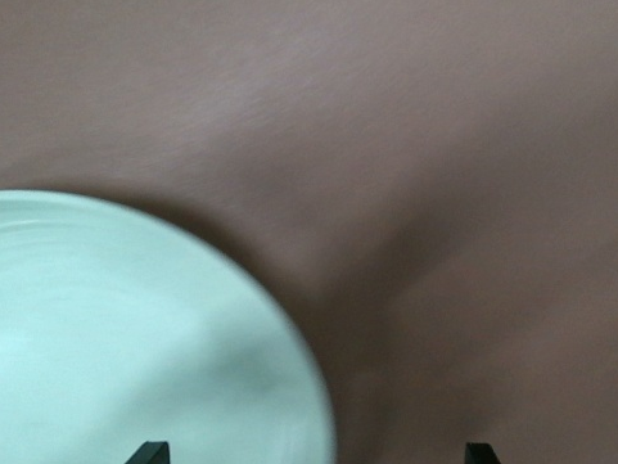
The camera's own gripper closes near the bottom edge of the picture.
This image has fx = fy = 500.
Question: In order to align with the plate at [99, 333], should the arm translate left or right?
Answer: left

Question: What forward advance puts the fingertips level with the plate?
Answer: 3.1 centimeters

